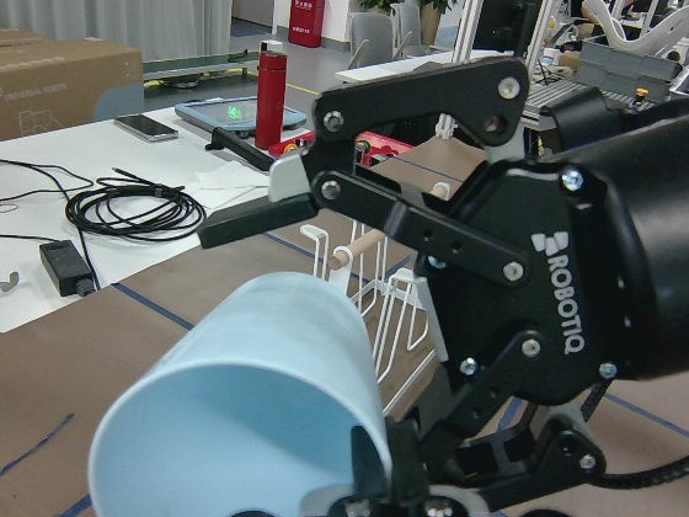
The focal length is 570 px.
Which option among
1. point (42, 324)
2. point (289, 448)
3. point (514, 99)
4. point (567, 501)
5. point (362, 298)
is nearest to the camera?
point (514, 99)

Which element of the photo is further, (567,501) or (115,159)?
(115,159)

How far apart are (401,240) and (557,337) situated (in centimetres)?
5.8

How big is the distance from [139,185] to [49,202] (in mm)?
158

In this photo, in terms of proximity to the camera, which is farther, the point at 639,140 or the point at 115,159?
the point at 115,159

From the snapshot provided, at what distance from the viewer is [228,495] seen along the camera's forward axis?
0.173 metres

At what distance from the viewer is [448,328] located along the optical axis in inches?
7.02

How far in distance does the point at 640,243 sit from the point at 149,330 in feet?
1.921

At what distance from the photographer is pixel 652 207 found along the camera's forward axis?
14.8 centimetres

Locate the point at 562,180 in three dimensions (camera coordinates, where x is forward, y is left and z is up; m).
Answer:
(0.161, -0.062, 0.022)

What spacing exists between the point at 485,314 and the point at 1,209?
100.9 cm

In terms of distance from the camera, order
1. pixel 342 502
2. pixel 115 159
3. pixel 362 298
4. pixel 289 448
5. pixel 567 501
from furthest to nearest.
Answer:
1. pixel 115 159
2. pixel 362 298
3. pixel 567 501
4. pixel 289 448
5. pixel 342 502

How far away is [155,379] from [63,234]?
89.8 centimetres

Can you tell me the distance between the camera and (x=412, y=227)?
0.533ft

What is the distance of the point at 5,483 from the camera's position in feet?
1.509

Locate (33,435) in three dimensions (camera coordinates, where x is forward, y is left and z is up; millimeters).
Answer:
(503, 273, -155)

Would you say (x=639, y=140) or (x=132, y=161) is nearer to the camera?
(x=639, y=140)

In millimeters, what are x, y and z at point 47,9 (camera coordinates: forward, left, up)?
(3268, 1710, 1435)

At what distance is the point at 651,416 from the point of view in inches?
25.09

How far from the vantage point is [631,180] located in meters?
0.152

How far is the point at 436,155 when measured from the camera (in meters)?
1.275

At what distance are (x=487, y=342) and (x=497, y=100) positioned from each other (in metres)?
0.074

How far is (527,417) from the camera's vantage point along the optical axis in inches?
8.14
